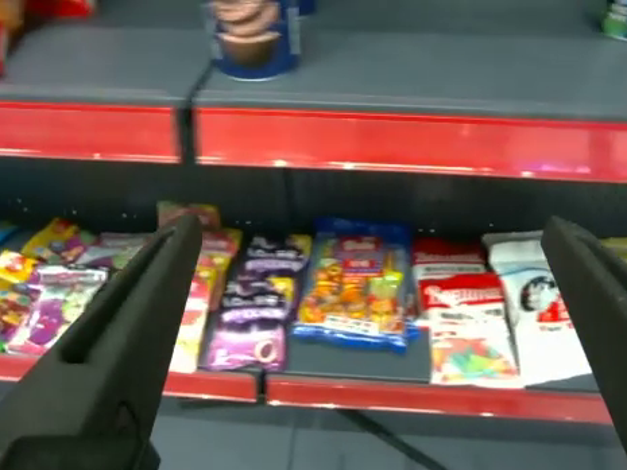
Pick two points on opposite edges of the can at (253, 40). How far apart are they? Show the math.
True span ≈ 6.7 cm
Edge pixels: (211, 40), (300, 40)
Apparent span = 300 - 211 = 89 px
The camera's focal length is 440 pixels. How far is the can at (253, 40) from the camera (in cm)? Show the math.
Distance from the camera = focal length * true span / apparent span = 440 * 6.7 / 89 = 33.1 cm
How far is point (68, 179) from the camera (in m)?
0.775
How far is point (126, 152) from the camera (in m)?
0.332
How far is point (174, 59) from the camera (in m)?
0.368
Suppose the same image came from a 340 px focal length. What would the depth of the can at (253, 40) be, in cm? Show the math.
Distance from the camera = focal length * true span / apparent span = 340 * 6.7 / 89 = 25.6 cm
